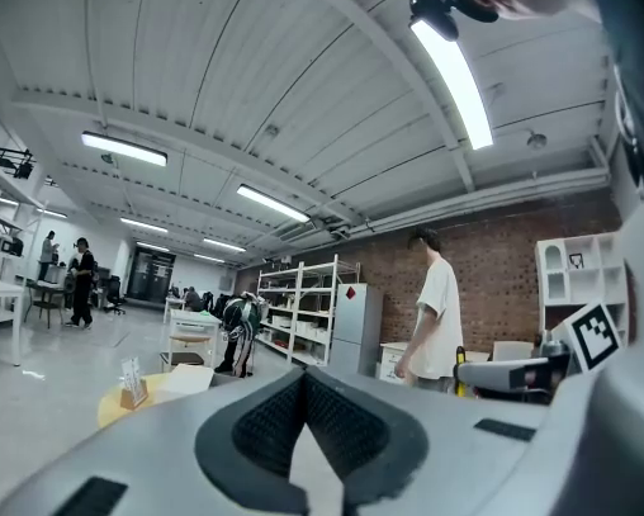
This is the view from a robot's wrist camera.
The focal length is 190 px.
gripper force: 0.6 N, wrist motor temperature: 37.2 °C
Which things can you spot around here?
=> I can see a gripper, several people, white shelving, a tall grey cabinet with a red diamond on it, tables, a stool, a round yellow surface, a black-and-white square marker and ceiling lights.
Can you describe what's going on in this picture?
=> A gripper with dark, textured jaws is in the foreground, looking out over a large indoor workspace. Someone in a loose white T-shirt stands to the right near a brick wall, while other people stand, bend over or sit further back. Long bright lights hang from the pale ceiling, and white shelves and tables are spread around the room.
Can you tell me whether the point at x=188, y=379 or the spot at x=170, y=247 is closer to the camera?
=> the point at x=188, y=379
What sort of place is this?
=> It looks like a big open workshop or lab with a shiny pale floor and a brick wall along one side.
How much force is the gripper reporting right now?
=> The gripper is reporting a force of 0.6 N.
